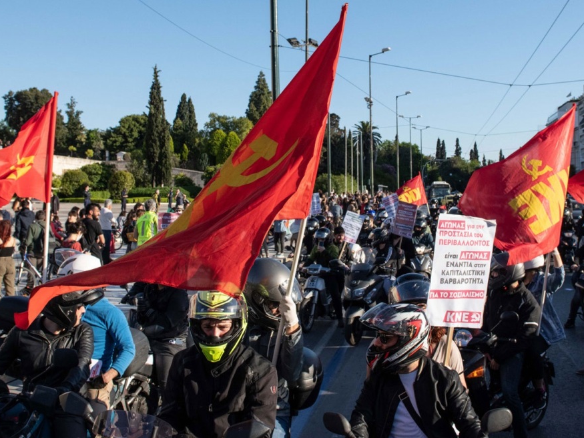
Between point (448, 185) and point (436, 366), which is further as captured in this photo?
point (448, 185)

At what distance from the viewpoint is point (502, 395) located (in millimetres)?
5203

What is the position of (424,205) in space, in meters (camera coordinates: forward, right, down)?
(23.81, 4.83, -0.48)

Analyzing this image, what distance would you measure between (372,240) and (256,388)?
12853mm

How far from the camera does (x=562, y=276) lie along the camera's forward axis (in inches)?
271

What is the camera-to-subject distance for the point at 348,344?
9.26 meters

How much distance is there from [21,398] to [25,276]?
12.3 metres

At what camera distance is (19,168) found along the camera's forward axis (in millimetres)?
7337

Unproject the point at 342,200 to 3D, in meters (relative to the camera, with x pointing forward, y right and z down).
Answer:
(34.35, 2.67, -0.97)

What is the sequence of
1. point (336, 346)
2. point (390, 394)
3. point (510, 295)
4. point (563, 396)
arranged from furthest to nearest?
point (336, 346) > point (563, 396) > point (510, 295) > point (390, 394)

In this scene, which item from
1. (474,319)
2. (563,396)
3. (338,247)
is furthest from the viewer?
(338,247)

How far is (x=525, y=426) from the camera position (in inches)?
197

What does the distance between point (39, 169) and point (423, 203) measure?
1213 cm

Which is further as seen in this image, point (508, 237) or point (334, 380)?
point (334, 380)

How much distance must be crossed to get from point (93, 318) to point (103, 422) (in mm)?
2128

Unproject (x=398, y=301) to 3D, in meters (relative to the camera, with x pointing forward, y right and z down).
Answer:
(5.62, 0.91, 0.71)

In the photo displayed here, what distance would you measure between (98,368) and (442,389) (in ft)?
8.28

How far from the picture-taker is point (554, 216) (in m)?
6.03

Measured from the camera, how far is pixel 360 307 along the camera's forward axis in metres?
9.58

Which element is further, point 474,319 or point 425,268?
point 425,268

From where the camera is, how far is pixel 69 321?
423 cm

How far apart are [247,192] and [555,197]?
3.52m

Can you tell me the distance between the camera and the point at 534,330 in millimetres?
5263
